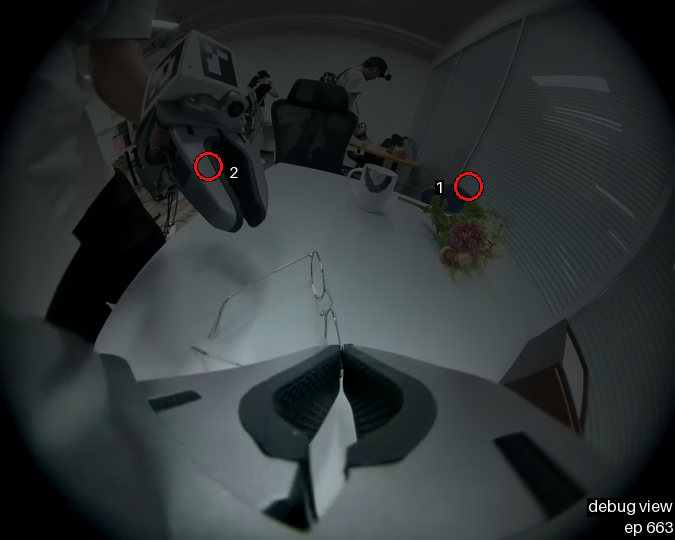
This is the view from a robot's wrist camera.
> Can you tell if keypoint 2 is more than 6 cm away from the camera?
yes
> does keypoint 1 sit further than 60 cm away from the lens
yes
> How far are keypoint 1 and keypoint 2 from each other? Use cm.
126.8 cm
